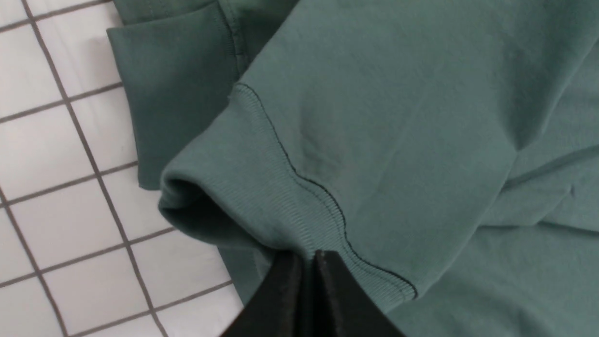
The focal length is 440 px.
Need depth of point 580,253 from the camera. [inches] The estimated depth of point 580,253 from the camera is 10.7 inches.
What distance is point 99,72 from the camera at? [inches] The z-distance from the camera to point 99,72 is 8.6 inches.
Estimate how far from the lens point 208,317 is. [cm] Looking through the camera, point 208,317 is about 24.7 centimetres away.
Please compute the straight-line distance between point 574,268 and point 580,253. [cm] The direct distance between point 574,268 and point 580,253 works out to 1.0 centimetres.
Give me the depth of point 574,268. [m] Point 574,268 appears at a camera distance of 0.272 metres.
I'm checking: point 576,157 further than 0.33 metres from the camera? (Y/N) N.
